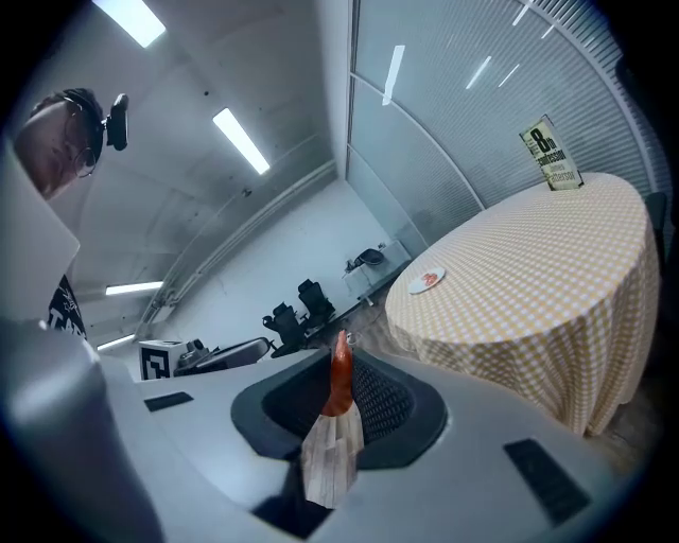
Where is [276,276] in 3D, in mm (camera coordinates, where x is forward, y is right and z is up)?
(3393, -1390, -121)

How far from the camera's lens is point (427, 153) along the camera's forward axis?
106.8 centimetres

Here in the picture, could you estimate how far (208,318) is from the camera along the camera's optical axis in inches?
138.59

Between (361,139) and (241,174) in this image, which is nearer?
(361,139)

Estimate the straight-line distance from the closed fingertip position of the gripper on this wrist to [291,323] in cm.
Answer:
285.8

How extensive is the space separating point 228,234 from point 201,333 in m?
2.93

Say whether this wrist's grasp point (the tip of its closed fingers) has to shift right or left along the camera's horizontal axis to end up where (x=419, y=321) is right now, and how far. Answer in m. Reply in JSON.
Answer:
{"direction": "right", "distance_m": 0.212}

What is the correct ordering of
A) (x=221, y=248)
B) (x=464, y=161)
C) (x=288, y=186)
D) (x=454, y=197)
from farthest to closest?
(x=288, y=186) → (x=221, y=248) → (x=454, y=197) → (x=464, y=161)

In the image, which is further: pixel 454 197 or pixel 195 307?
pixel 195 307

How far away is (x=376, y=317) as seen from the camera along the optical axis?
237.1cm

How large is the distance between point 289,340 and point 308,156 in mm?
3609

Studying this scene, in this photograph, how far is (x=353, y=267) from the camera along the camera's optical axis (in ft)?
9.93

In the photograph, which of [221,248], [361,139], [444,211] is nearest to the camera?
[444,211]

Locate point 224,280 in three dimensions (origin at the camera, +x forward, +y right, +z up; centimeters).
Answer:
(351.4, -288.3, -24.4)

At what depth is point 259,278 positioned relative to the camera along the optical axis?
342.6 centimetres

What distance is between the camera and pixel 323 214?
10.976ft

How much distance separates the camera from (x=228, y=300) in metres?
3.48

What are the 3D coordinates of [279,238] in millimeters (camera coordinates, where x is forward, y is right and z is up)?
(3431, -1343, 734)

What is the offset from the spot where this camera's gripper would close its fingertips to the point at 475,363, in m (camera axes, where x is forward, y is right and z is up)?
(0.106, 0.253, -0.114)

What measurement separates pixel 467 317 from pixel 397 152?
173.6cm

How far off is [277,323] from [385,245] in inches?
101.99

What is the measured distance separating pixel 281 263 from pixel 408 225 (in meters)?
2.63

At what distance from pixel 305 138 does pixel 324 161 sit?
63.4cm

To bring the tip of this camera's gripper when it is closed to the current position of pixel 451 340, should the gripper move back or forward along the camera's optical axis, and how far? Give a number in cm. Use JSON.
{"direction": "forward", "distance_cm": 14.6}

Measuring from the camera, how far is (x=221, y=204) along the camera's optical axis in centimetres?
287.3

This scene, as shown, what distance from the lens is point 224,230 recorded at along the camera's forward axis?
337.6 cm

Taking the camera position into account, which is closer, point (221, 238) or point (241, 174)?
point (241, 174)
